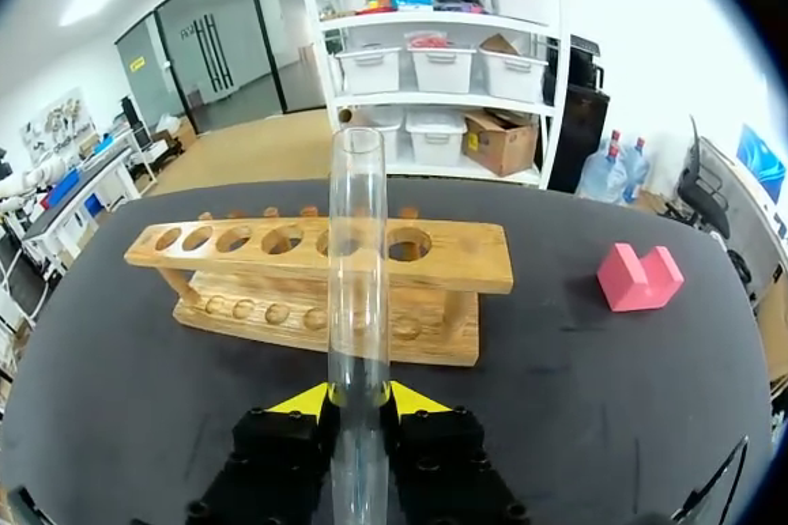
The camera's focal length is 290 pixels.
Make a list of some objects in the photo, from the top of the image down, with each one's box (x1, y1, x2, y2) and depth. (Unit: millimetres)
1. white plastic bin: [336, 46, 401, 94]; 1057 mm
2. white plastic bin: [407, 46, 475, 94]; 987 mm
3. white plastic bin: [480, 49, 547, 103]; 910 mm
4. white plastic bin: [366, 106, 404, 163]; 1369 mm
5. white plastic bin: [406, 110, 467, 166]; 1265 mm
6. cardboard box: [463, 110, 539, 177]; 1154 mm
7. cardboard box: [176, 117, 197, 151]; 2819 mm
8. wooden test tube rack: [125, 208, 513, 366]; 212 mm

